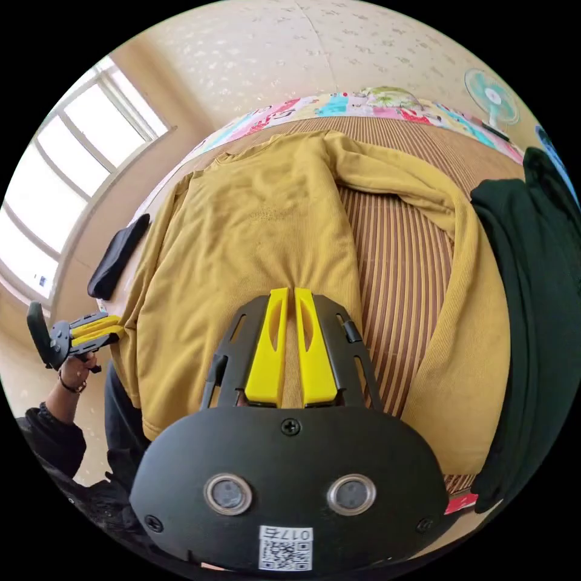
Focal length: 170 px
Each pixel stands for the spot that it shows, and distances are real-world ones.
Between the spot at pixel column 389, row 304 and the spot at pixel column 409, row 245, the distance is 2.8 in.
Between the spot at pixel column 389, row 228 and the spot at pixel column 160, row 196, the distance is 35.0 in.
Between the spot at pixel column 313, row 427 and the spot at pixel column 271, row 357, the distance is 1.5 in.
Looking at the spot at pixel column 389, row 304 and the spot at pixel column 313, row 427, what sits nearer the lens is the spot at pixel column 313, row 427.
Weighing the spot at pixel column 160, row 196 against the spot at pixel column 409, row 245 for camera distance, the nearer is the spot at pixel column 409, row 245.
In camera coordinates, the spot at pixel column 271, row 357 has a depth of 2.9 in.
